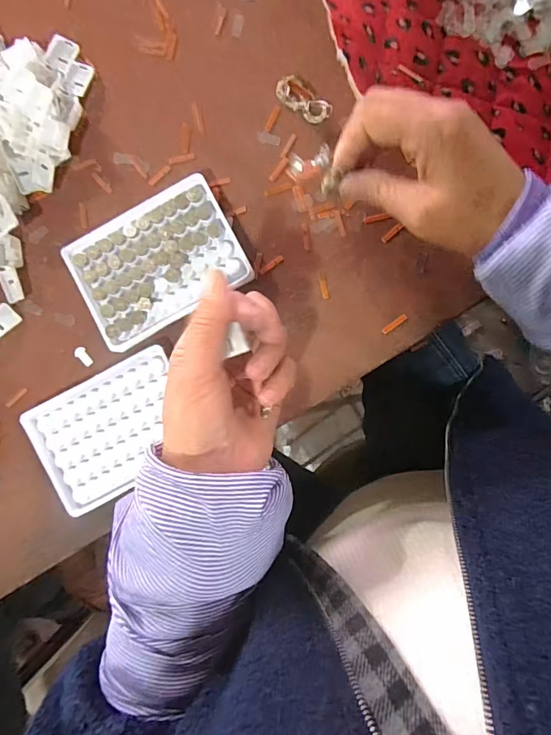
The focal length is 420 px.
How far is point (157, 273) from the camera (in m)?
0.332
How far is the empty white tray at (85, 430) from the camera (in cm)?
34.4
